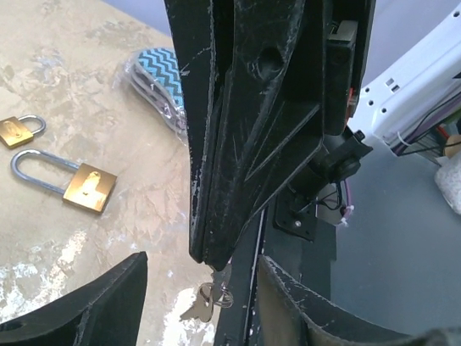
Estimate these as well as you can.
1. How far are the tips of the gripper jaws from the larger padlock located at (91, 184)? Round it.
From the fingertips, the distance to the larger padlock located at (91, 184) comes to 11 inches.
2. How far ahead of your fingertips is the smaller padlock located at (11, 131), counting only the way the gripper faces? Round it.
Only counting the approach direction, the smaller padlock located at (11, 131) is forward of the fingertip plane by 10 inches.
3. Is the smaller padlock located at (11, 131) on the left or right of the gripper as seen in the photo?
To line up with the smaller padlock located at (11, 131), the gripper must shift left.
